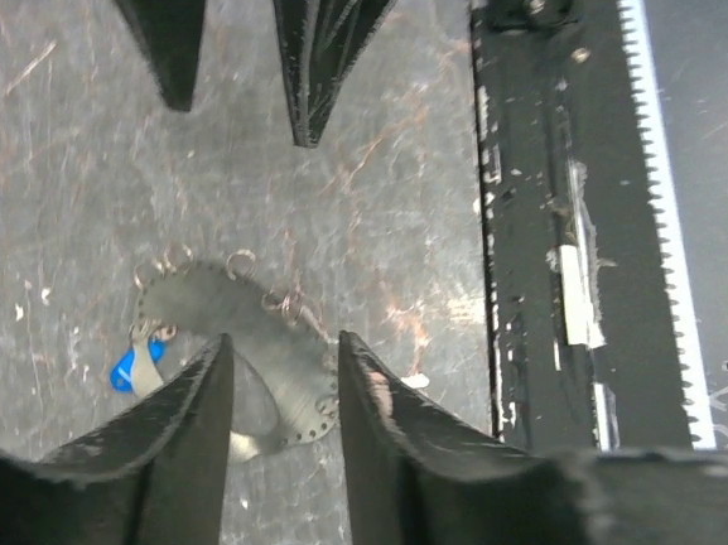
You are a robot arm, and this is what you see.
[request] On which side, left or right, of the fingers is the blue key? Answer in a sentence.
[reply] It's left for the blue key.
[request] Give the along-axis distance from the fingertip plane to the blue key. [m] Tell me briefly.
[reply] 0.118 m more.
